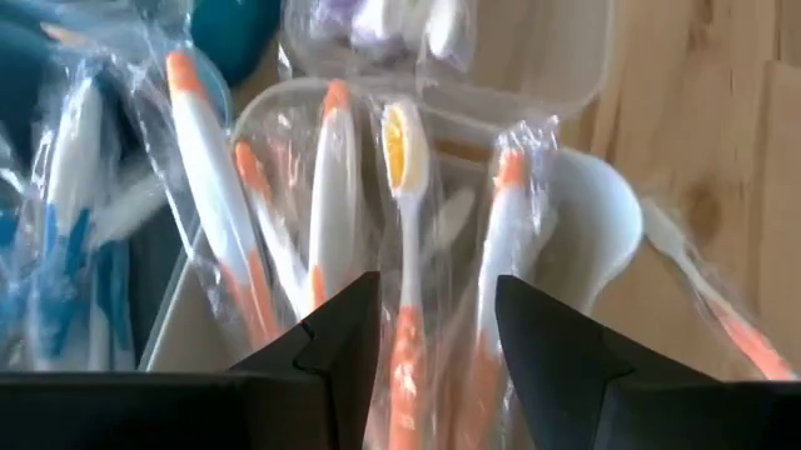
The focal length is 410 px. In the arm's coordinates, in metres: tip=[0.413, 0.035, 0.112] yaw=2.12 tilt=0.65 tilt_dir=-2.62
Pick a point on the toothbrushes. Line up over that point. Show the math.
Toothbrushes: pixel (411, 253)
Where the gripper would land: (433, 307)
Offset right in the picture ≈ -0.008 m
Offset up in the picture ≈ 0.016 m
Picture right, in the arm's axes = (cos(yaw), sin(yaw)) = (cos(2.12), sin(2.12)) = (-0.522, 0.853)
Picture up, in the arm's axes = (-sin(yaw), cos(yaw)) = (-0.853, -0.522)
Move = offset right × picture right + offset up × picture up = -0.008 × (-0.522, 0.853) + 0.016 × (-0.853, -0.522) = (-0.009, -0.015) m
Goal = tip + move = (0.413, 0.035) + (-0.009, -0.015) = (0.404, 0.020) m
Distance to move = √((-0.009)² + (-0.015)²) = 0.017 m
Lined up to begin with (within 0.02 m)? 0.017 < 0.02, so yes
